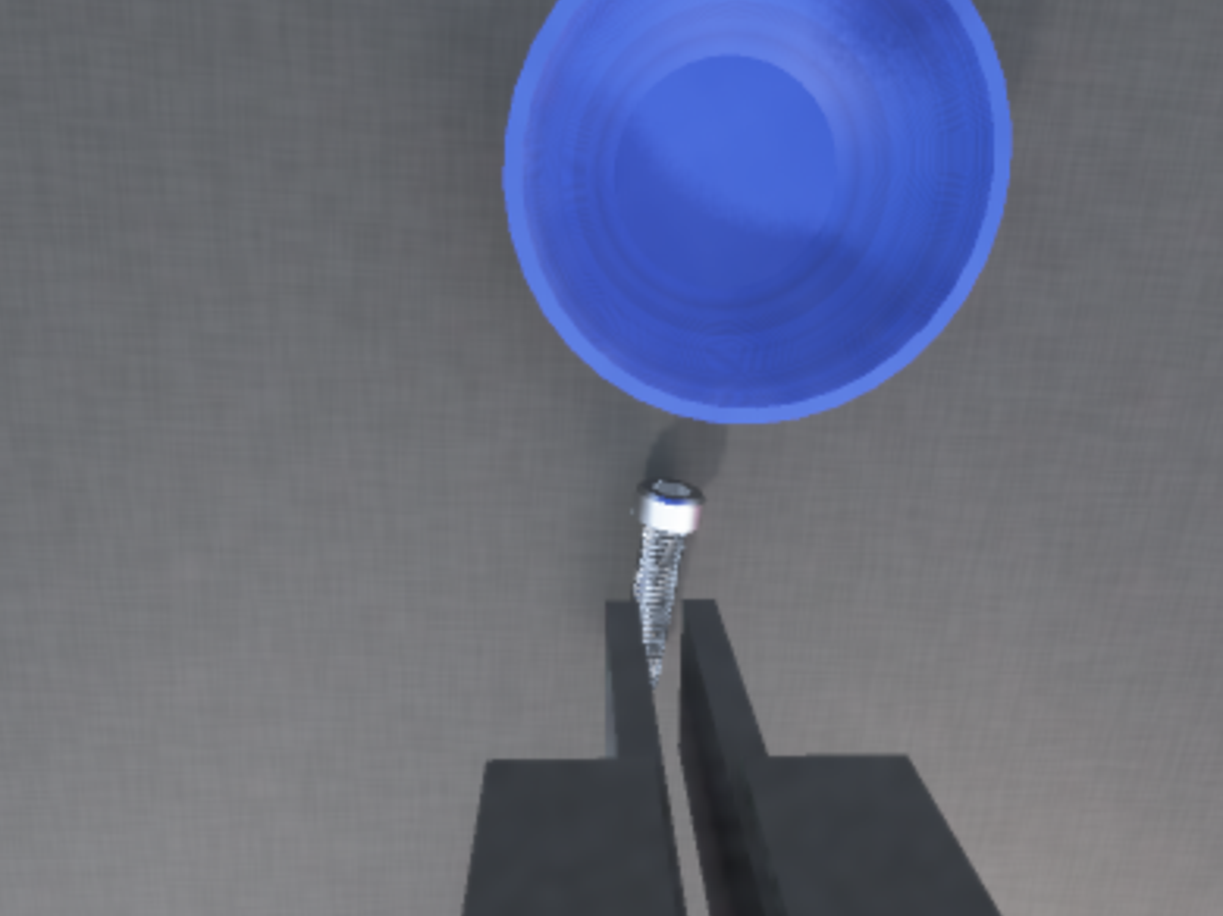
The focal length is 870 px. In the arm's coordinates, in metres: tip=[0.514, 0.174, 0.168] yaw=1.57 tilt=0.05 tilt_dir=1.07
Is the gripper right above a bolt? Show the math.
Bolt: at (663, 553)
Going straight down, the gripper lands at: (601, 444)
Gap right in the picture ≈ 0.012 m
Gap up in the picture ≈ -0.021 m
Picture right, in the arm's axes = (cos(yaw), sin(yaw)) = (cos(1.57), sin(1.57)) = (0.001, 1.000)
Picture up, in the arm's axes = (-sin(yaw), cos(yaw)) = (-1.000, 0.001)
Move = gap right * picture right + gap up * picture up = 0.012 * (0.001, 1.000) + (-0.021) * (-1.000, 0.001) = (0.021, 0.012) m
Target = tip + move = (0.514, 0.174) + (0.021, 0.012) = (0.535, 0.186) m
Distance to move = sqrt(0.021^2 + 0.012^2) = 0.024 m
Lined up (within 0.02 m)? 0.024 >= 0.02, so no
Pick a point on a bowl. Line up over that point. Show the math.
Bowl: at (757, 155)
Going straight down, the gripper lands at: (601, 444)
Gap right in the picture ≈ 0.031 m
Gap up in the picture ≈ 0.062 m
Picture right, in the arm's axes = (cos(yaw), sin(yaw)) = (cos(1.57), sin(1.57)) = (0.001, 1.000)
Picture up, in the arm's axes = (-sin(yaw), cos(yaw)) = (-1.000, 0.001)
Move = gap right * picture right + gap up * picture up = 0.031 * (0.001, 1.000) + 0.062 * (-1.000, 0.001) = (-0.062, 0.031) m
Target = tip + move = (0.514, 0.174) + (-0.062, 0.031) = (0.452, 0.205) m
Distance to move = sqrt((-0.062)^2 + 0.031^2) = 0.069 m
Lined up to begin with (within 0.02 m)? 0.069 >= 0.02, so no
